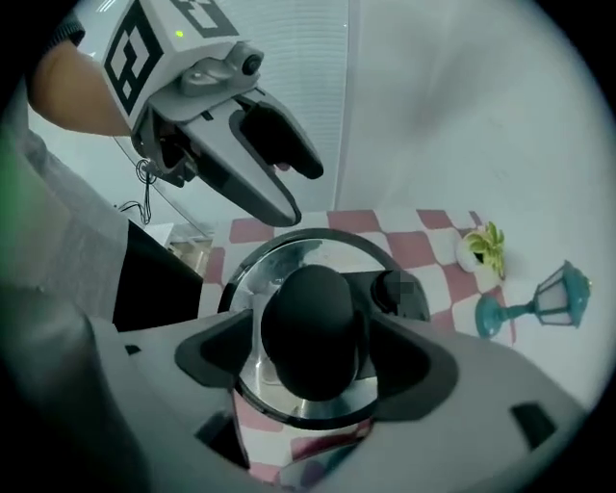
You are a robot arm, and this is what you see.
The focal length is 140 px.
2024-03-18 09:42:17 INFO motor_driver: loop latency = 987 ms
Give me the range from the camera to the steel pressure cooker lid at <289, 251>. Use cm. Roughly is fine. approximately 16 cm
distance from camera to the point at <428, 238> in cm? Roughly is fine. approximately 21 cm
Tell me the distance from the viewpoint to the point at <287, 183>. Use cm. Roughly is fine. approximately 68 cm
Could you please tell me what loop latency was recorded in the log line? The recorded loop latency was 987 ms.
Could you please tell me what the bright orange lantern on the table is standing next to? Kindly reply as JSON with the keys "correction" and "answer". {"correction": "The lantern is teal, not bright orange.", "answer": "It is near a small plant with green leaves in a white pot."}
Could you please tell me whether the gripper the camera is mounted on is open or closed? It looks closed on something.
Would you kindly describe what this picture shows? A fisheye view from a gripper shows it over a round, shiny metal lid with a black knob on a checked tablecloth, with a second hand-held gripper, a small potted plant and a lantern nearby.
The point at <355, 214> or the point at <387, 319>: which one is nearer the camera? the point at <387, 319>
